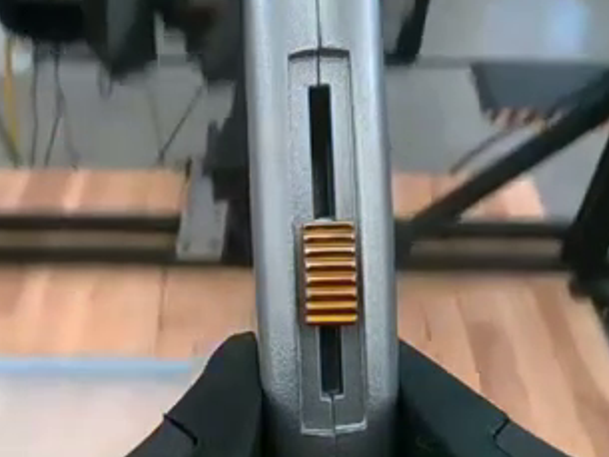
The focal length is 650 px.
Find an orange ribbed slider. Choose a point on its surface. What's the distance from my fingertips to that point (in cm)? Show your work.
Where the fingertips would meet: at (321, 371), depth ≈ 11.0 cm
Orange ribbed slider: at (328, 236), depth ≈ 8.2 cm
Forward = object depth - fingertip depth = 8.2 - 11.0 = -2.8 cm
Right of the fingertips ≈ -0.2 cm
Down from the fingertips ≈ -2.2 cm
Total distance = √(forward² + right² + down²) = √((-2.8)² + (-0.2)² + (-2.2)²) = 3.6 cm
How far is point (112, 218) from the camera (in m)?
0.787
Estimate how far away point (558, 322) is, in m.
0.659
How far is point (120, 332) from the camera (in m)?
0.672
